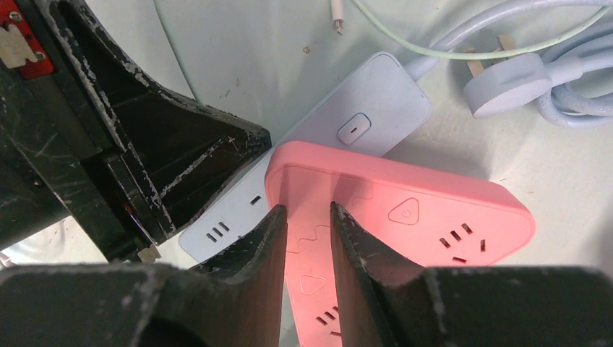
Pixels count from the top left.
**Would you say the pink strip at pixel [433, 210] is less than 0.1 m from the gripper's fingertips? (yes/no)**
Yes

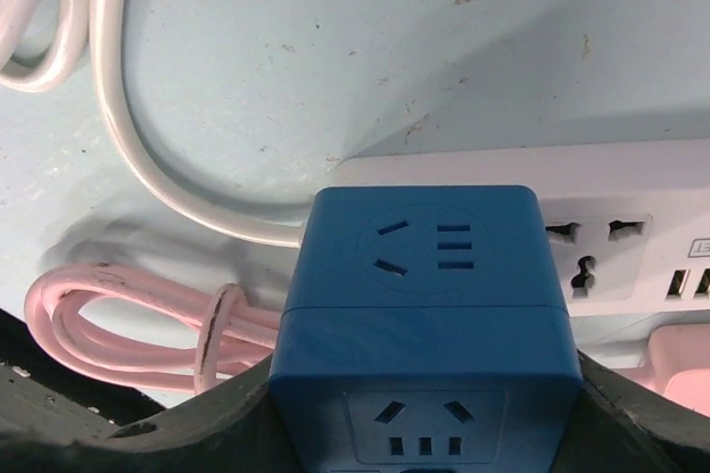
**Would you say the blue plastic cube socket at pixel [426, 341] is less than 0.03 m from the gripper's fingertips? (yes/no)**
No

